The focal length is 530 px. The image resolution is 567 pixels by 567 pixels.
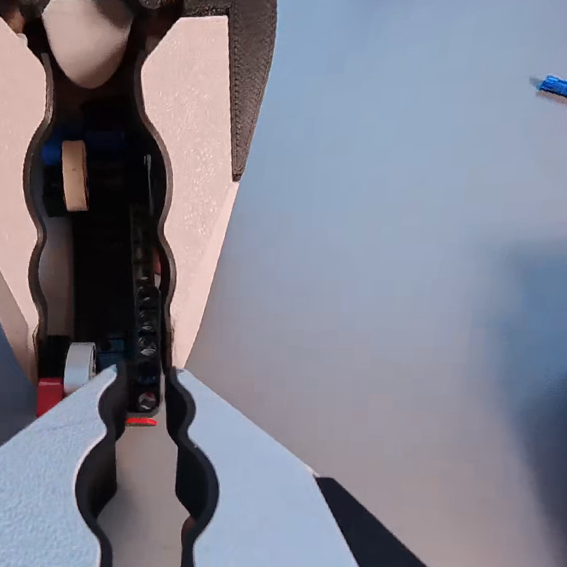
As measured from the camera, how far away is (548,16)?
1.047 feet

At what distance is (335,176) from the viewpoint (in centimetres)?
25.0

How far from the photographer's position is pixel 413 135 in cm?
26.8

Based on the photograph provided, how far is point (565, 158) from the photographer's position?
0.274 m

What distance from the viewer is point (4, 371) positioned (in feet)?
0.576

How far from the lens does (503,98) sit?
287 millimetres

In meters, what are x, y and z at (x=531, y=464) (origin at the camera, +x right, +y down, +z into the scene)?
(0.082, 0.065, 0.197)

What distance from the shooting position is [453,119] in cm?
27.7

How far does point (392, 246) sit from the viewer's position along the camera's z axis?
23.6 centimetres

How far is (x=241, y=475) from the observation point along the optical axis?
9.0 cm
